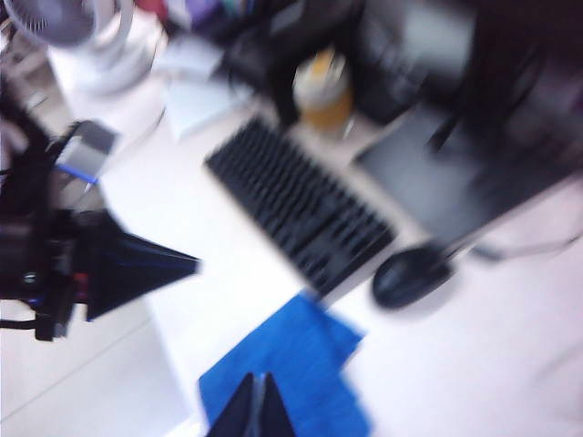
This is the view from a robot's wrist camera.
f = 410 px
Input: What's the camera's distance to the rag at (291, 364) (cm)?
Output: 47.6cm
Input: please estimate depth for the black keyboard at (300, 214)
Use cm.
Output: 59.8cm
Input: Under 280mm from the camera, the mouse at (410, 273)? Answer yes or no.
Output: no
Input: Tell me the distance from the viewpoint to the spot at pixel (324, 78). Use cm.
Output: 62.8cm
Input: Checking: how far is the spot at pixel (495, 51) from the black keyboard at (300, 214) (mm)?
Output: 319mm
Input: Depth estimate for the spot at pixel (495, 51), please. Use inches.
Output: 19.6in
